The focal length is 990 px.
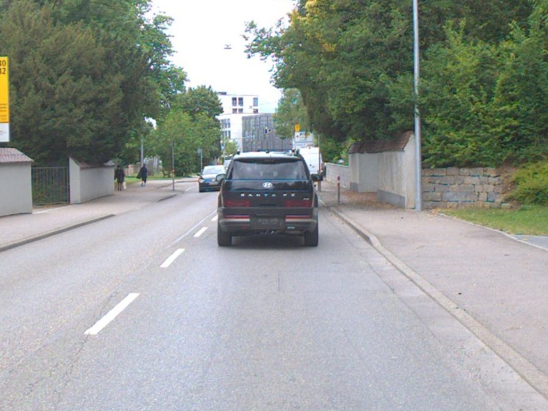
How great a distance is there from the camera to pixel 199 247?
64.1 feet

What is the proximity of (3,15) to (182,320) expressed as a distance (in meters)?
39.7

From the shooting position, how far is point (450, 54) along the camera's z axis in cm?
2839

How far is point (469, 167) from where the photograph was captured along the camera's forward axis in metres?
28.8

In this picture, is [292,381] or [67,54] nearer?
[292,381]

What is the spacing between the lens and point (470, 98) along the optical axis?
91.2 feet

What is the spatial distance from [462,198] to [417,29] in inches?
189

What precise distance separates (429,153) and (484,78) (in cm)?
256

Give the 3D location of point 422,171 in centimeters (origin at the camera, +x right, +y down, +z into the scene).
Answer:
(435, -97, 2915)

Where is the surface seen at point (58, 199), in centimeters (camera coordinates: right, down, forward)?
(-933, -22, 4259)

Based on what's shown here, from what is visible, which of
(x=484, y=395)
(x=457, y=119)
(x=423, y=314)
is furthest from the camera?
(x=457, y=119)

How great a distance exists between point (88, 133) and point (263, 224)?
25807mm

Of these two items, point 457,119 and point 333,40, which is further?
point 333,40

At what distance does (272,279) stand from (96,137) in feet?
101

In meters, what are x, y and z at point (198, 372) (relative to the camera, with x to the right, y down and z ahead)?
(-0.58, 1.21, 7.58)

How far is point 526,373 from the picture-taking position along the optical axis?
7.53 meters

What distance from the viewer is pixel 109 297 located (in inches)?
473

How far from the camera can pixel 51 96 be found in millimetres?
40828

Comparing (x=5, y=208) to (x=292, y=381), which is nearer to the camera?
(x=292, y=381)

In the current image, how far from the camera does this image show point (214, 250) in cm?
1880

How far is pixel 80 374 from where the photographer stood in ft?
24.1

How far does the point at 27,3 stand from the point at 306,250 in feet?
104

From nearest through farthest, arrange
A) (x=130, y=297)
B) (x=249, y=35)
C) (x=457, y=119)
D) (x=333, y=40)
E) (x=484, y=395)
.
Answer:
1. (x=484, y=395)
2. (x=130, y=297)
3. (x=457, y=119)
4. (x=333, y=40)
5. (x=249, y=35)
